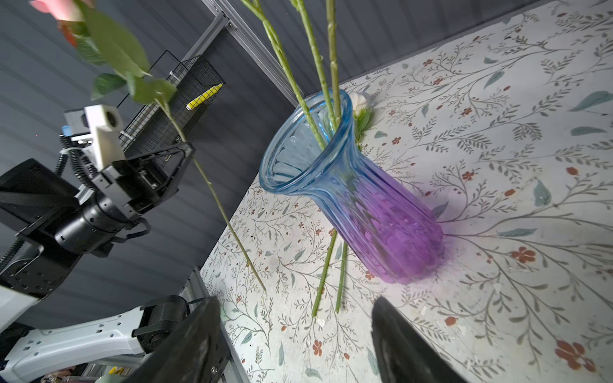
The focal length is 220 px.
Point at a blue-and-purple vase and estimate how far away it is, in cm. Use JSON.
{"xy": [358, 198], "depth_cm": 19.0}
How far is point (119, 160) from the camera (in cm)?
26.6
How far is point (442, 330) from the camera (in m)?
0.23
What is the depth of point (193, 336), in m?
0.07
